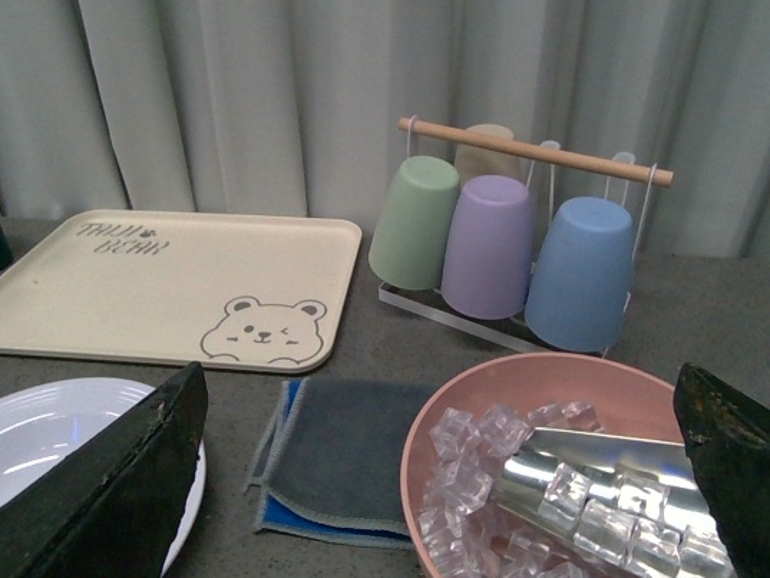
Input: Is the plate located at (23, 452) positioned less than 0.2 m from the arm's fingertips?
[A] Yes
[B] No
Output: [B] No
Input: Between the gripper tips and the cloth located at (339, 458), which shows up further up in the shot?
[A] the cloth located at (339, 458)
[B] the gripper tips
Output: [B] the gripper tips
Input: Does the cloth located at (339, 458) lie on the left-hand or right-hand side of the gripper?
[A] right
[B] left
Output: [B] left
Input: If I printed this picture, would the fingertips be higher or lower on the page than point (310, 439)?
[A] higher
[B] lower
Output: [A] higher
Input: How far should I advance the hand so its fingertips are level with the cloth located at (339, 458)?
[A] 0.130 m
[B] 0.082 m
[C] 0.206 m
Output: [C] 0.206 m
